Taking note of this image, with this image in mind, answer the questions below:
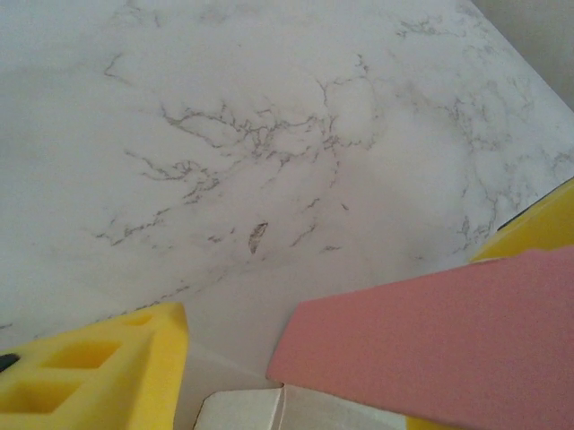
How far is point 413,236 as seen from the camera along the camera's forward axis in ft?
0.58

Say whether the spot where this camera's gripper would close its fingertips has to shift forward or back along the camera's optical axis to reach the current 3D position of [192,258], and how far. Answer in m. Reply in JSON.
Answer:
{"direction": "forward", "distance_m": 0.025}

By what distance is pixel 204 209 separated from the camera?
0.427 feet

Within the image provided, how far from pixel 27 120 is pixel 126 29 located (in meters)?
0.06

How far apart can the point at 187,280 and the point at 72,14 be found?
0.390ft

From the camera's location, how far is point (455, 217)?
0.655 ft

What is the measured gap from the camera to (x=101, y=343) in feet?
0.23

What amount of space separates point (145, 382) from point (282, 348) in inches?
2.08

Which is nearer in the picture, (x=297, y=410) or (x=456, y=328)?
(x=456, y=328)

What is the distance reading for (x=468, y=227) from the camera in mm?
201

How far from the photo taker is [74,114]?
0.12 metres

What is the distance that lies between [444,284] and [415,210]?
122 mm

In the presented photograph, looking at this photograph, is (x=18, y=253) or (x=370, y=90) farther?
(x=370, y=90)

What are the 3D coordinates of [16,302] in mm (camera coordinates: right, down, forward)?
(-72, 24, 93)

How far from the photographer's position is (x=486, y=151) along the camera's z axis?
252 mm

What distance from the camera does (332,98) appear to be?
0.641 feet

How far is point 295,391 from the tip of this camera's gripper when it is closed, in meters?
0.03

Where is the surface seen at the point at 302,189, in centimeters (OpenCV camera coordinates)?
(0.7, -1.1, 15.6)

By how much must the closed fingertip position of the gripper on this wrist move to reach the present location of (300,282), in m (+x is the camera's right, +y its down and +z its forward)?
(0.004, -0.003, 0.040)

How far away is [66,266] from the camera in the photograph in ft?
0.33

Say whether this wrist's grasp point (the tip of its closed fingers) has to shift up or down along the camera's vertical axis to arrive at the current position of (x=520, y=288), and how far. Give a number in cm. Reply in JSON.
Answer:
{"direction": "up", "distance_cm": 1.8}

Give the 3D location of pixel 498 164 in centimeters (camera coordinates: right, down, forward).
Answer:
(15.4, -3.6, 25.2)

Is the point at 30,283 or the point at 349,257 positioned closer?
the point at 30,283

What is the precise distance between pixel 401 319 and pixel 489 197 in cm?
18.9

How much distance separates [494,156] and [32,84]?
0.28m

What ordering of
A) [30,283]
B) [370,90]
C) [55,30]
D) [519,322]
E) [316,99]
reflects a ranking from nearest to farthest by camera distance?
[519,322] < [30,283] < [55,30] < [316,99] < [370,90]

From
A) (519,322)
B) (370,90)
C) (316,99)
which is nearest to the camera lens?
(519,322)
